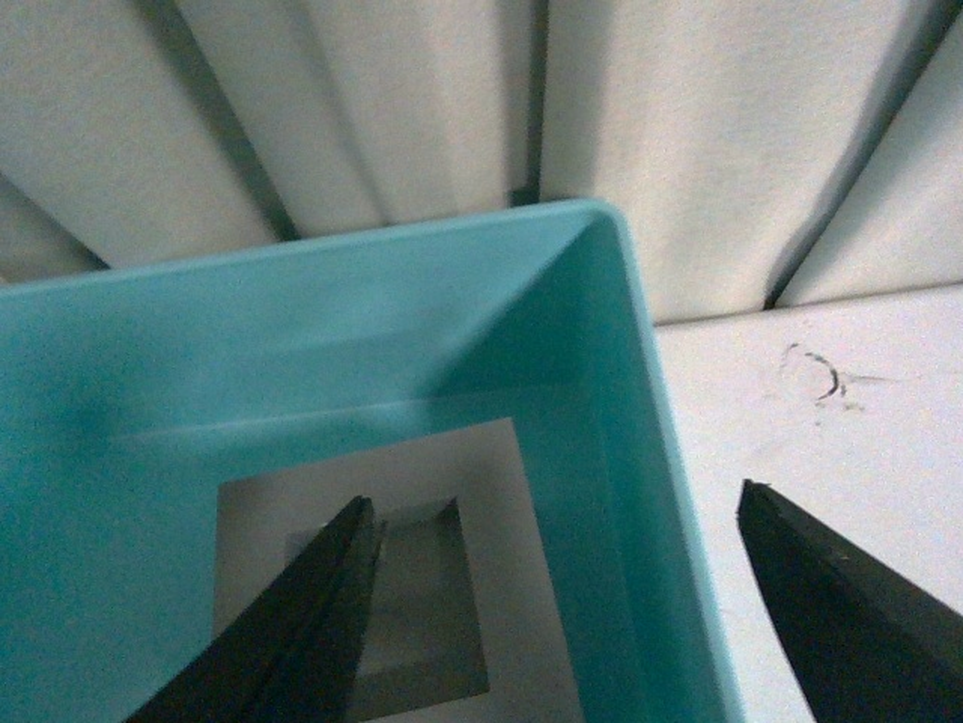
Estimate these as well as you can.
**How far must the end effector move forward until its tips are level with the box seen at (161,383) (inches)? No need to be exact. Answer in JSON.**
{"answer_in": 6}

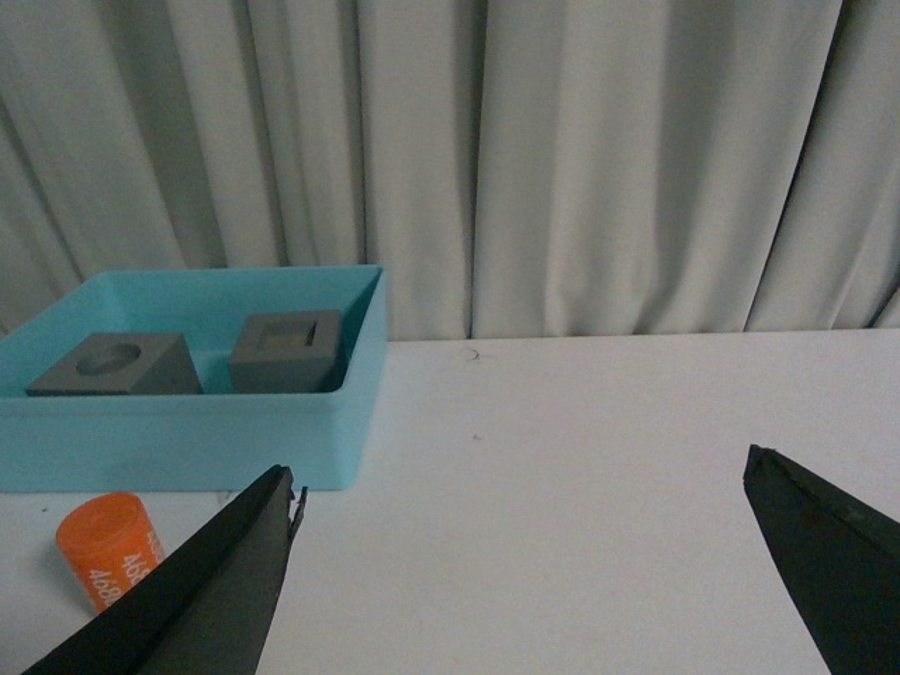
**How far must the end effector move forward until its tips are level with the orange cylinder (inches)? No need to be exact. Answer in JSON.**
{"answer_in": 6}

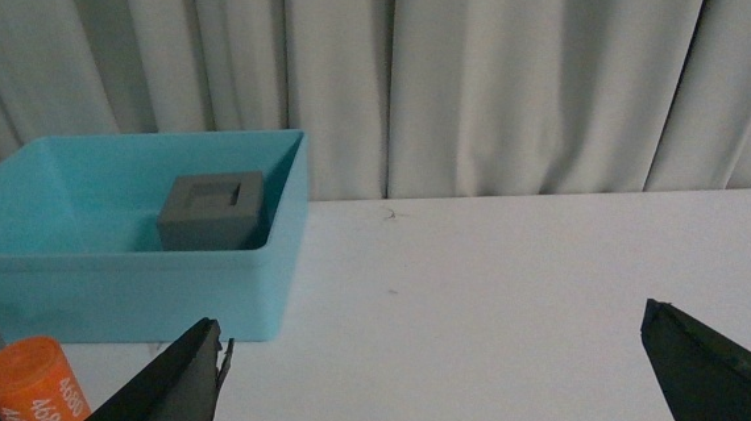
**How far must the end effector move forward until its tips are level with the orange cylinder (inches)? No need to be exact. Answer in JSON.**
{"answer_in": 6}

